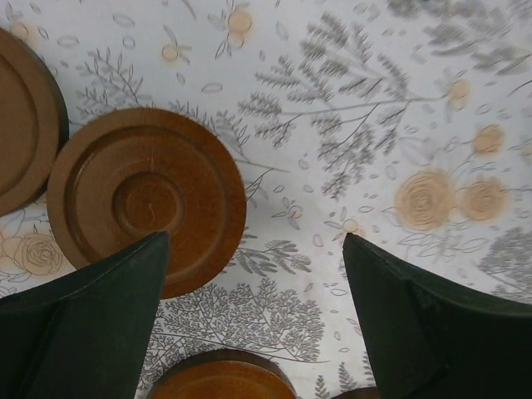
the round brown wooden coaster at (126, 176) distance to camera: 0.181 m
